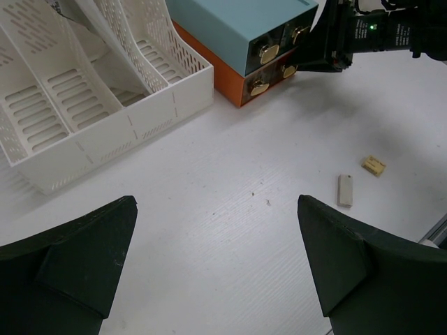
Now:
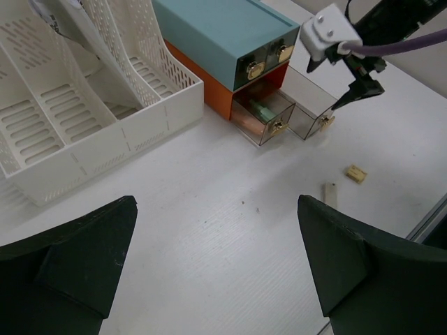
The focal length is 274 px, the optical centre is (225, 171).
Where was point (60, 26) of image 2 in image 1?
[62, 7]
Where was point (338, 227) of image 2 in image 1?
on the gripper
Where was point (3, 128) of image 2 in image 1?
[11, 114]
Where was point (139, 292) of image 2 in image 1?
[145, 284]
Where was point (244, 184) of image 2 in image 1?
[255, 175]
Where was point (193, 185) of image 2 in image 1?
[202, 176]
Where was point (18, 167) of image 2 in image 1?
[25, 154]
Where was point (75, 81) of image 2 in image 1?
[82, 66]
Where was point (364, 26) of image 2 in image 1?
moved
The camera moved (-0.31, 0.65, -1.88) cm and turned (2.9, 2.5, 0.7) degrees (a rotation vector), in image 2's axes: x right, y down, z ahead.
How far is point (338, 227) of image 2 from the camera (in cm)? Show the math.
Match in image 1: it moves with the camera, so can't triangulate
Estimated depth ≈ 9.7 cm
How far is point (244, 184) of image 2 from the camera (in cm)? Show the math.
Match in image 1: (255, 175)
Lens distortion: small
With the camera's turn undone = (255, 175) rotated by (-2.9, -2.5, -0.7) degrees = (243, 189)
Shift in y = 189 − 184 = 5 px, too small to triangulate
Estimated depth ≈ 47.2 cm
